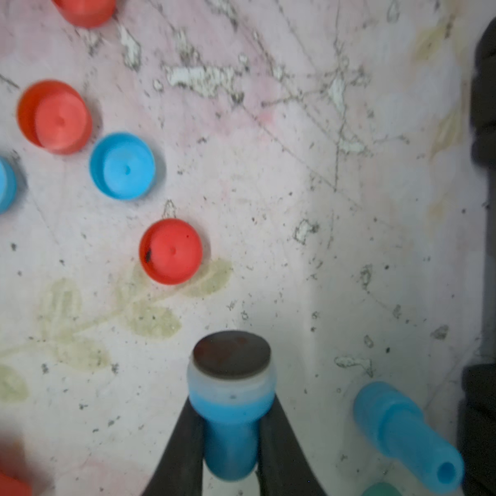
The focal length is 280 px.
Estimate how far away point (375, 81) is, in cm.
13.7
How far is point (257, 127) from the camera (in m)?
0.129
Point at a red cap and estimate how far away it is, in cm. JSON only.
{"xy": [171, 249], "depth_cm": 12.3}
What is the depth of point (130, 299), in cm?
12.3
